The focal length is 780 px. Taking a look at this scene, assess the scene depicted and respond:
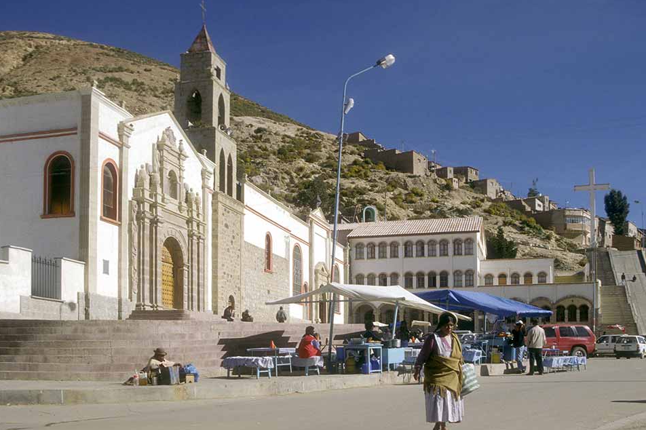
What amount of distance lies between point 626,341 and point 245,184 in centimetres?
2052

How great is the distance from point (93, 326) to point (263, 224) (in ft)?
75.9

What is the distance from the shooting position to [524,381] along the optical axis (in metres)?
19.0

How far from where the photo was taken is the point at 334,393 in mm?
15670

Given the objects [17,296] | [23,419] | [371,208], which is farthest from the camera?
[371,208]

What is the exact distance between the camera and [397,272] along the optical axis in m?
62.8

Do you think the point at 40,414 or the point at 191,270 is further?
the point at 191,270

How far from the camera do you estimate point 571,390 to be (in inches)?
626

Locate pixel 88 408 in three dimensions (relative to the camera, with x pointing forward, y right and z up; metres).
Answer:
(12.57, -3.79, -3.13)

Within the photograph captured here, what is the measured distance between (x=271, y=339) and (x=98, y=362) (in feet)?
19.2

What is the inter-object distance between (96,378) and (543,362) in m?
12.6

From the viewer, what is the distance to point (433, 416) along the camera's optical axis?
8826mm

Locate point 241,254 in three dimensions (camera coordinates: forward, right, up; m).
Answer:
(37.35, -3.92, -1.90)

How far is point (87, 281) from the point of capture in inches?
965

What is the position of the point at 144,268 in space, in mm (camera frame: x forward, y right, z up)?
(27918, -6405, -1909)

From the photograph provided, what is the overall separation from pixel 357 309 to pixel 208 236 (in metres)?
29.9

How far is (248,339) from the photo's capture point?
21.4m

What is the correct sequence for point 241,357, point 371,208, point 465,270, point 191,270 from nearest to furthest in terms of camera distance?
point 241,357 < point 191,270 < point 465,270 < point 371,208

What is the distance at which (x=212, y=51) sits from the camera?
38.1 m

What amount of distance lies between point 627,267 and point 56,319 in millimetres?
64867

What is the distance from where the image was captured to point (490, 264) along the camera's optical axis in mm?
62346

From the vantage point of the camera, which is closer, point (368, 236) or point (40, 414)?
point (40, 414)

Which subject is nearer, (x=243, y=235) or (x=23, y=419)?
(x=23, y=419)
